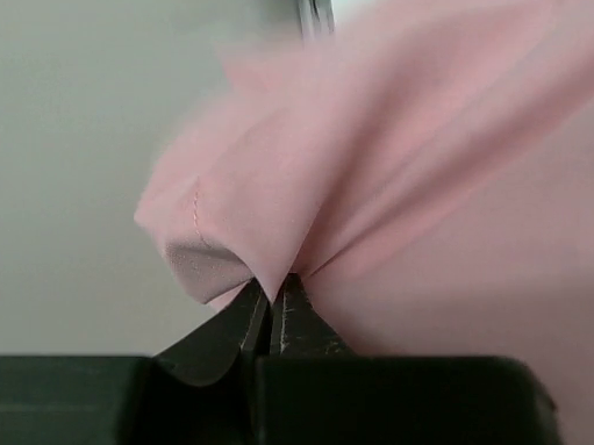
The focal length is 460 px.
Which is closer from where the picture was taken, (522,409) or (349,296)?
(522,409)

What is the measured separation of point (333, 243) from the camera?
6.03 inches

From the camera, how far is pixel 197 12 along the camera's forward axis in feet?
1.363

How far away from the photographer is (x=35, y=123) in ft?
0.875

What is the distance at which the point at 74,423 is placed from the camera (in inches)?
1.22

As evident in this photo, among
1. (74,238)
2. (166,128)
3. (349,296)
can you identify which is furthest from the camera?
(166,128)

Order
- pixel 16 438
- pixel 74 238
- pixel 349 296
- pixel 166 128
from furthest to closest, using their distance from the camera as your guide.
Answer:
1. pixel 166 128
2. pixel 74 238
3. pixel 349 296
4. pixel 16 438

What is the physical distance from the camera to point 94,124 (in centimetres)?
30.3

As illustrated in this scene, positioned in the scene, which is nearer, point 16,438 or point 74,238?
point 16,438

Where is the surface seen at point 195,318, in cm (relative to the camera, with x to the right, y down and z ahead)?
(-8.1, 7.7, 36.4)

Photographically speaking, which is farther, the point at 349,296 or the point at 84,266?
the point at 84,266

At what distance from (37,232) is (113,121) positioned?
98 millimetres

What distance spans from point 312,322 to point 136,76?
11.92 inches

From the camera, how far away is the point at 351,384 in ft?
0.108

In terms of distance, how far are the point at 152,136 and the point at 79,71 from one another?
0.226 ft

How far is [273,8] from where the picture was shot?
53.9 centimetres

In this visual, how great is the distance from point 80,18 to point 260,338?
300 millimetres

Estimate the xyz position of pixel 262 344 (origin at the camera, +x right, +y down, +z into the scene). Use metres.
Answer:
(-0.007, 0.024, 0.091)

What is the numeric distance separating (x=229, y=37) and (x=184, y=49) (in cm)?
7.7

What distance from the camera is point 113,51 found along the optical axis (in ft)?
1.065

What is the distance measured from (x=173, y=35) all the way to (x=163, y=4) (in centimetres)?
2.5

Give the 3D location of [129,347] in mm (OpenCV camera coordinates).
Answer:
(-114, 85, 307)

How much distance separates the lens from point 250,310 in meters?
0.106
